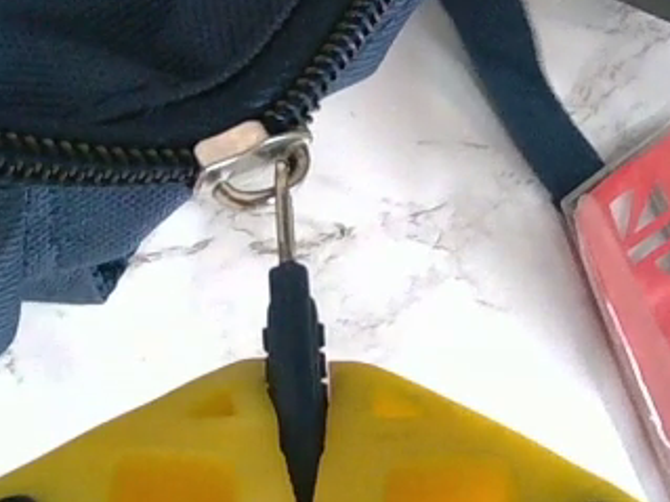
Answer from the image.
Operator: Is pixel x=574, y=141 more remote from the camera than pixel x=324, y=110?
A) No B) Yes
Robot: B
Operator: what depth is pixel x=379, y=145 at
A) 8.7 inches B) 15.7 inches
Robot: A
Operator: How much farther from the camera is pixel x=637, y=286 than pixel x=99, y=406?
A) 2.0 inches B) 3.1 inches
Robot: B
Operator: What's the depth to pixel x=429, y=307?
A) 8.9 inches B) 6.1 inches
Robot: A
Operator: need distance pixel x=412, y=57 to pixel x=99, y=406
A) 13.2 inches B) 3.0 inches C) 8.1 inches D) 4.9 inches
Robot: D
Operator: What's the camera's distance to pixel x=412, y=57?
A) 36.9 inches B) 18.3 inches C) 9.0 inches D) 74.7 inches
Robot: C
Operator: How far is it from pixel x=429, y=307 over to pixel x=637, y=286?
A) 2.9 inches B) 5.1 inches C) 1.7 inches D) 9.0 inches
Robot: A
